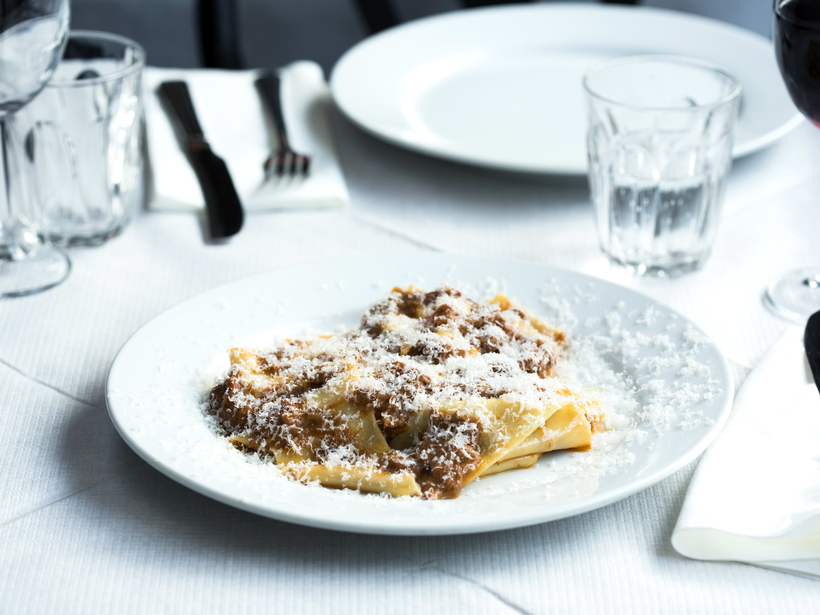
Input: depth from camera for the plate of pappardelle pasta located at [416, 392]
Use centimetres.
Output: 52 cm
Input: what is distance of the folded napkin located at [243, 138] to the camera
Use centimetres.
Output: 81 cm
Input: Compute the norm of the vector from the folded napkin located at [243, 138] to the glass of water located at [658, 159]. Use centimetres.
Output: 26 cm
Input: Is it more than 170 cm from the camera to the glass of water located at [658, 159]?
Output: No
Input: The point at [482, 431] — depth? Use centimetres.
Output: 51 cm
